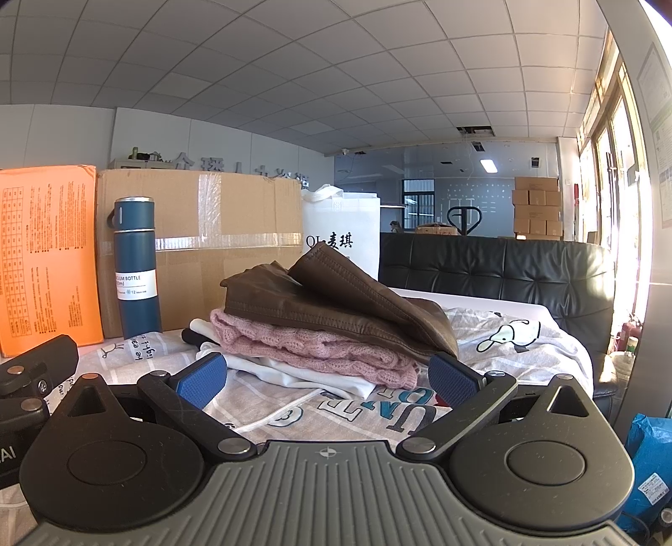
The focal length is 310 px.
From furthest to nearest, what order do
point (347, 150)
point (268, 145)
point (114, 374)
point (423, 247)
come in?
point (347, 150) > point (268, 145) > point (423, 247) > point (114, 374)

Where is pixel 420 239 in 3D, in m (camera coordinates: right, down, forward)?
(0.525, -0.219, 1.687)

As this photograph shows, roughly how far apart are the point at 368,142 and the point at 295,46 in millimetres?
2862

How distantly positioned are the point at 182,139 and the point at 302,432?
414.3cm

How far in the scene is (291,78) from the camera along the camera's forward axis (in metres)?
2.694

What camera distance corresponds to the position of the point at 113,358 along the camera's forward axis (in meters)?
0.308

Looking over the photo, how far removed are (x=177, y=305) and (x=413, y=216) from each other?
17.369 ft

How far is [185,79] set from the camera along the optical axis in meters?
2.449

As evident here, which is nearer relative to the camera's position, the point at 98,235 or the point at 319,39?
the point at 98,235

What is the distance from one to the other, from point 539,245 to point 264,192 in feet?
4.317

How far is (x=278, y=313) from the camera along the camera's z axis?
292 millimetres

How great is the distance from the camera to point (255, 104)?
10.760 feet

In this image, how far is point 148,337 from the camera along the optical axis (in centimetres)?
36.8

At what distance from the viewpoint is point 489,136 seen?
3.834 meters

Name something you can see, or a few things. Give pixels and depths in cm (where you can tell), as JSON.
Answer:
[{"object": "pink cable-knit sweater", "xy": [319, 349]}, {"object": "smooth brown leather jacket", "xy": [336, 303], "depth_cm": 31.1}, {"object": "blue metal bottle", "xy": [137, 265], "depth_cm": 37.1}, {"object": "printed sheet", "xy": [525, 336], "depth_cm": 32.5}]

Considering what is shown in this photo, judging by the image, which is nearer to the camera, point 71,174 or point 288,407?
point 288,407

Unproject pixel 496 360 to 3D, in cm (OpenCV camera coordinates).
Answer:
(18.2, 8.7, 29.1)

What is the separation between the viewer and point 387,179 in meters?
5.432
